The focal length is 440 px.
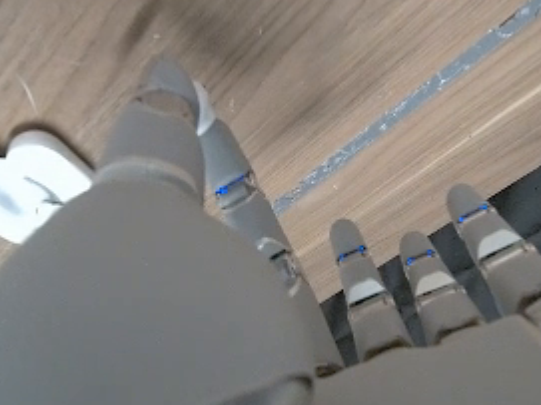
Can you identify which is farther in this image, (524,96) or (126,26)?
(524,96)

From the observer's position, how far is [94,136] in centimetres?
21.9

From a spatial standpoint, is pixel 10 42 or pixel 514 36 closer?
pixel 10 42

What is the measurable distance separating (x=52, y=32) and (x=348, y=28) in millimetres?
124

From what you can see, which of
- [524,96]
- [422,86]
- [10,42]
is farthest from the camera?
[524,96]

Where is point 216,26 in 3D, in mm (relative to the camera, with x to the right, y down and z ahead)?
(-21, -65, 193)

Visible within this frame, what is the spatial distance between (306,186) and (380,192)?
0.08 metres

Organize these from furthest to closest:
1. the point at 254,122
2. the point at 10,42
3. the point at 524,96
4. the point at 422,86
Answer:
the point at 524,96, the point at 422,86, the point at 254,122, the point at 10,42

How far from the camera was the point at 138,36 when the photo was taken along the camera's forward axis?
0.18 m

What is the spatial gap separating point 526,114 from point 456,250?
188 millimetres

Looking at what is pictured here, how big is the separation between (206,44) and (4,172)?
0.10 metres

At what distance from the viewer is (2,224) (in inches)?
8.45

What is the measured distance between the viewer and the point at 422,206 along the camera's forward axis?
43.4cm

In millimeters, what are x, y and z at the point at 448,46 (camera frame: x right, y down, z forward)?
(102, -81, 252)

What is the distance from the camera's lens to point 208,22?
0.623 ft

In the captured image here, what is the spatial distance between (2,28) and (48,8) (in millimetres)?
17

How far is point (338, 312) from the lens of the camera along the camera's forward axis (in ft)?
1.88

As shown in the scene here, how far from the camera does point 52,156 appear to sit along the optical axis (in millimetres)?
201

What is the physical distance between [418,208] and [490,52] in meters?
0.19

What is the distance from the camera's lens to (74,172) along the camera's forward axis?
212 mm

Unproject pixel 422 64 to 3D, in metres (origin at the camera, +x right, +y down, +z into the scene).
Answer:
(0.089, -0.073, 0.257)

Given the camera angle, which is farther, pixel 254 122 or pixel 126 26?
pixel 254 122

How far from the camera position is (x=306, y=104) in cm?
25.0
